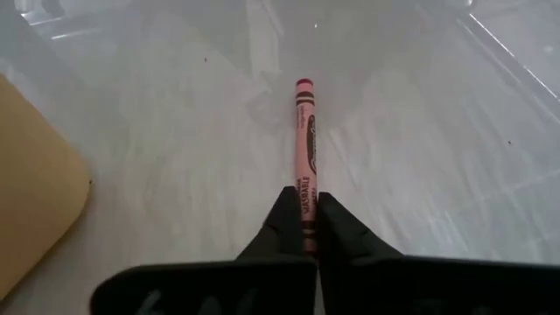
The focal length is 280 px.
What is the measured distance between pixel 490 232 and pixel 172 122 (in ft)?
0.567

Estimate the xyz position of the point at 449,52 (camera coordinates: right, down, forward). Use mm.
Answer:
(112, -72, 191)

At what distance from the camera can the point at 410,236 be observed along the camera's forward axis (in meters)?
0.132

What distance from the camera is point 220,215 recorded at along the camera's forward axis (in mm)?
136

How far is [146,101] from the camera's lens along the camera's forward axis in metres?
0.169

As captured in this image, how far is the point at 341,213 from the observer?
0.275ft

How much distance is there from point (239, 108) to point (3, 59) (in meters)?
0.162

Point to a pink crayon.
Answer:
[305, 139]

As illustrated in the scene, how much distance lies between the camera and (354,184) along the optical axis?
0.477ft

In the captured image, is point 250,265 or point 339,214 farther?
point 339,214

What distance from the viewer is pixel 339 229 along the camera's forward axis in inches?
2.94

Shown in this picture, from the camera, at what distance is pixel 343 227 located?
0.076m

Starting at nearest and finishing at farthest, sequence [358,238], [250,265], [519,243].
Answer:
[250,265], [358,238], [519,243]

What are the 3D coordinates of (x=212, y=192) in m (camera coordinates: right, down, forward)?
(-0.035, 0.017, 0.142)

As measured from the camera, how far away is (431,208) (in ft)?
0.454

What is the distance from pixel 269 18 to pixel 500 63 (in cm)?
15.9

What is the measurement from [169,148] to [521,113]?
0.205 metres

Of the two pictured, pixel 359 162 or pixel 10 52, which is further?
pixel 10 52
